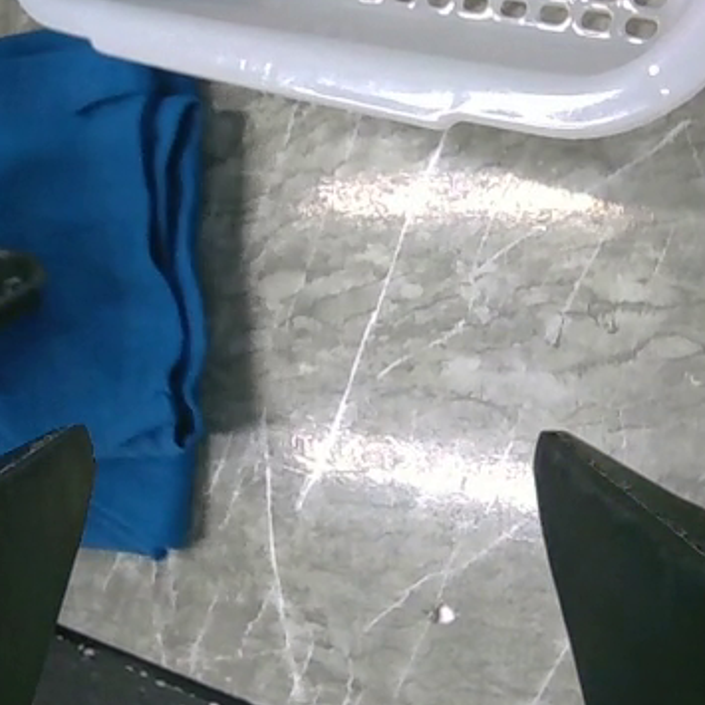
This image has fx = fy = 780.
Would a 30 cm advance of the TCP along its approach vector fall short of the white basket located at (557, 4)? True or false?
false
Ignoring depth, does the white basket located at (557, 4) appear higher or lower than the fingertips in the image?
higher
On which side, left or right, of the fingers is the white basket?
right
